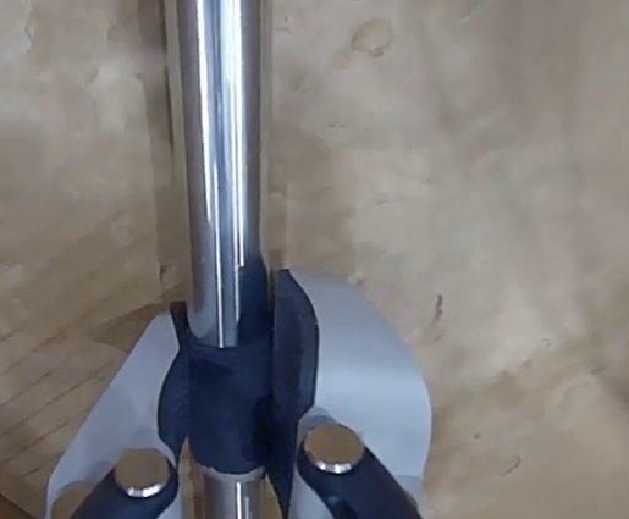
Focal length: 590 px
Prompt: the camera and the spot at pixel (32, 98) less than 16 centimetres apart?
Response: Yes.

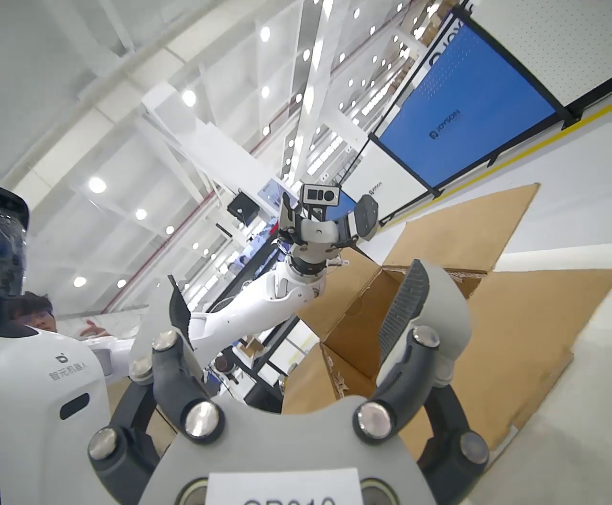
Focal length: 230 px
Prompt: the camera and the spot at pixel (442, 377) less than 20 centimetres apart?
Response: Yes.

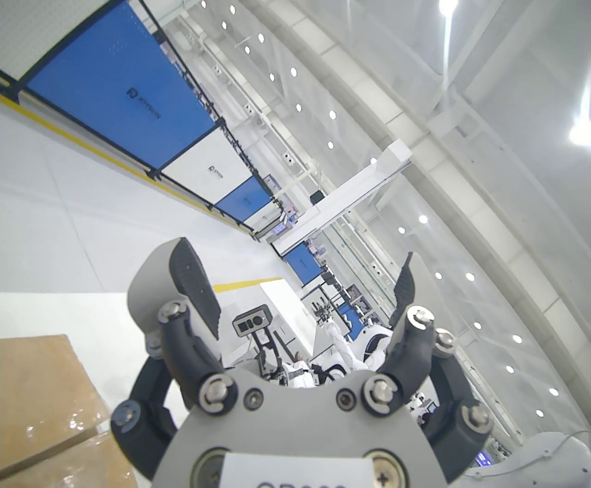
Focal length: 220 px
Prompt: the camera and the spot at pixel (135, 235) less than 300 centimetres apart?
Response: Yes.

